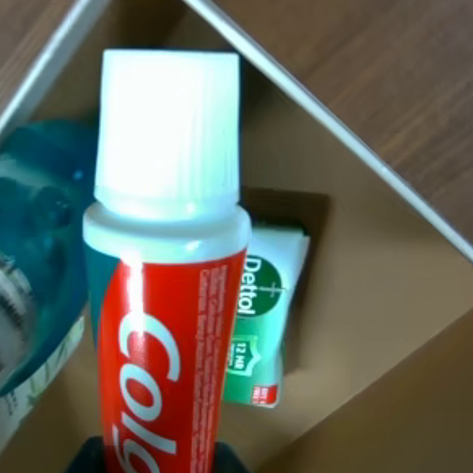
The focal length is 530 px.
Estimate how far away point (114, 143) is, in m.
0.06
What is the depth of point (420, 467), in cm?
20.0
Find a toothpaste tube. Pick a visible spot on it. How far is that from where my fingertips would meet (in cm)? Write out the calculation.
Where the fingertips would meet: pixel (166, 461), depth ≈ 9.5 cm
Toothpaste tube: pixel (166, 228), depth ≈ 6.2 cm
Ahead = object depth - fingertip depth = 6.2 - 9.5 = -3.3 cm
Right of the fingertips ≈ 0.0 cm
Down from the fingertips ≈ -4.0 cm
Total distance = √(ahead² + right² + down²) = √((-3.3)² + 0.0² + (-4.0)²) = 5.2 cm
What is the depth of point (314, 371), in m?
0.26
